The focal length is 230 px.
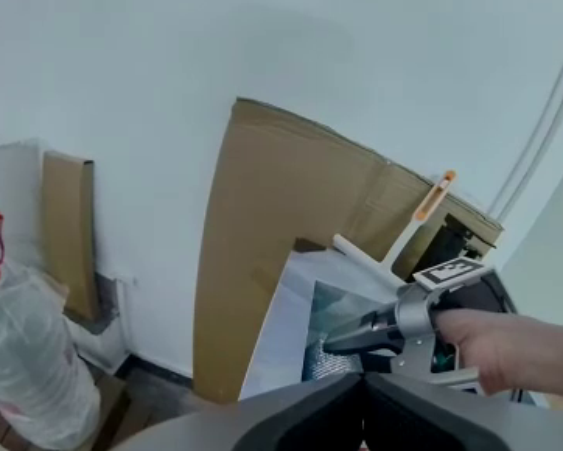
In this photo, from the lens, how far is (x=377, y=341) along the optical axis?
18.6 centimetres

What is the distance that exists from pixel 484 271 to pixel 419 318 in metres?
0.076

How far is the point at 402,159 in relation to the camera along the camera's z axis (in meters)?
0.409

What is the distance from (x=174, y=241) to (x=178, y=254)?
0.033m

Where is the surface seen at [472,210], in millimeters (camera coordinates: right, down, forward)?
(383, -43, 380)

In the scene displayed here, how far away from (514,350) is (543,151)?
532 millimetres

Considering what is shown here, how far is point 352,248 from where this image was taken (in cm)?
44.2

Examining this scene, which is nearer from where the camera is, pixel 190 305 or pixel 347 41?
pixel 347 41

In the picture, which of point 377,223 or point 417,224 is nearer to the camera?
point 417,224

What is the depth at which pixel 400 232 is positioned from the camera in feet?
1.419

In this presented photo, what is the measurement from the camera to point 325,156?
43.1cm

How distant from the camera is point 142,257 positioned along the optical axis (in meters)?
0.637

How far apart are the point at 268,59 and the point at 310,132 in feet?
0.526

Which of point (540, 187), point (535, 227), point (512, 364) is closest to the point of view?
point (512, 364)

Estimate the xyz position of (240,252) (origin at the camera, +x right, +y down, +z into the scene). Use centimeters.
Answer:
(-9.2, 5.9, 53.6)

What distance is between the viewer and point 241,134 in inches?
18.04

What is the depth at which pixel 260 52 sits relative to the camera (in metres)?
0.408
